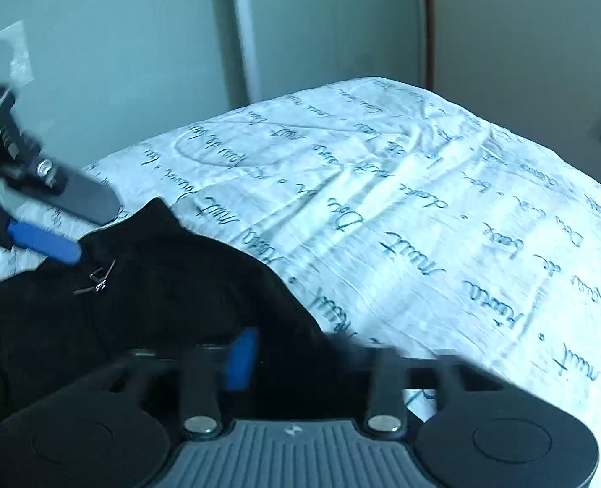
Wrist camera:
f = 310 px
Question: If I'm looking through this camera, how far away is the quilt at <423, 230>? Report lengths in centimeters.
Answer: 22.5 centimeters

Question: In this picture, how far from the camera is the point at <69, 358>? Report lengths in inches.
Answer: 5.2 inches

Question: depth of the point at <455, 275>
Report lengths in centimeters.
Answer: 18.8 centimeters

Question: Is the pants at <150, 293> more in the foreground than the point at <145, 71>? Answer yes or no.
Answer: Yes

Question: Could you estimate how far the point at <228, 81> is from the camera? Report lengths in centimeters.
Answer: 73.4 centimeters

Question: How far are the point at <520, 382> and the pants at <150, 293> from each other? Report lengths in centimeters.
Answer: 21.1 centimeters

